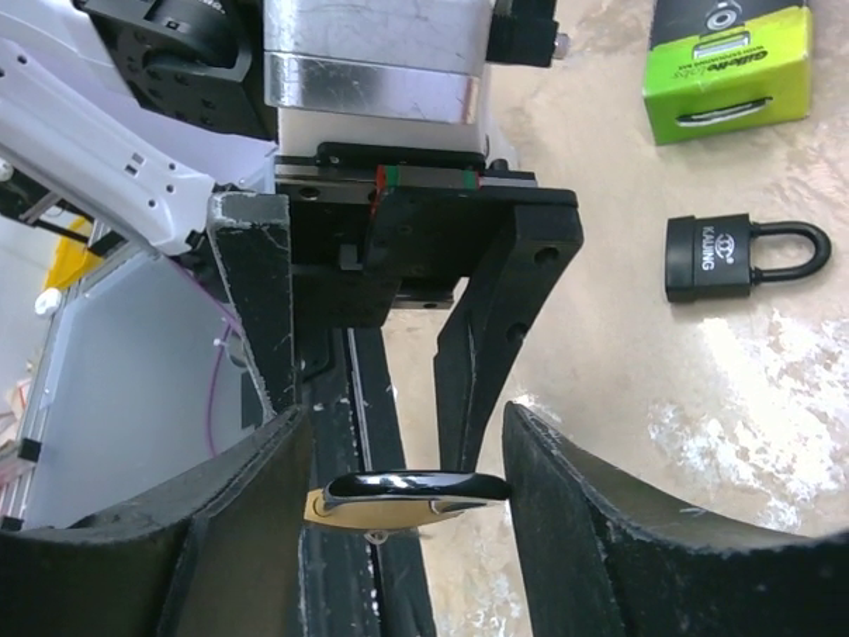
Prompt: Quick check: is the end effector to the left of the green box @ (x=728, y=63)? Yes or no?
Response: yes

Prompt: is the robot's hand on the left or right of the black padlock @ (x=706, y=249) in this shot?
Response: left

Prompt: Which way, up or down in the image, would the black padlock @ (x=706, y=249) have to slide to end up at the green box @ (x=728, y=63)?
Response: up

